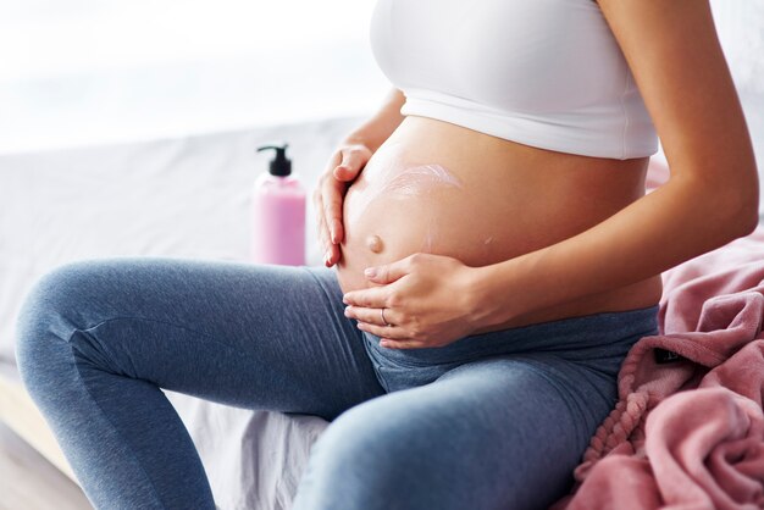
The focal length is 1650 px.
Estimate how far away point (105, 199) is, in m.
2.676
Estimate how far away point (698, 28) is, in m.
1.640
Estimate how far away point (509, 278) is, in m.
1.709
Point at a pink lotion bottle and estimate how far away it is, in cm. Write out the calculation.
Location: (278, 214)
Endpoints: (277, 145), (280, 264)
Apparent size = sqrt((280 - 277)^2 + (264 - 145)^2) = 119 px
True size ≈ 17.5 cm
Distance from the camera = focal length * true size / apparent size = 1650 * 17.5 / 119 = 242.6 cm
